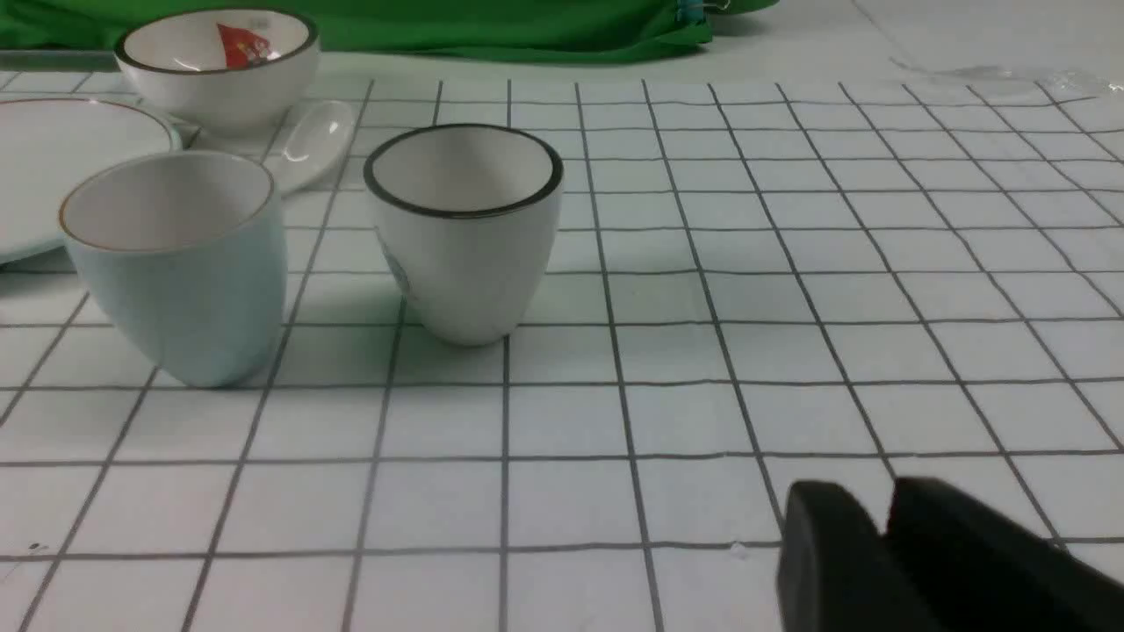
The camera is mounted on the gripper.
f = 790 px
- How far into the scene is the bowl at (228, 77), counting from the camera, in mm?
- 436 millimeters
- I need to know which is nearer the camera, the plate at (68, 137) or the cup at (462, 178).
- the cup
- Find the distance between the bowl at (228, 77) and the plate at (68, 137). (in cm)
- 10.6 centimeters
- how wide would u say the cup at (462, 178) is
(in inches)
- 2.7 inches
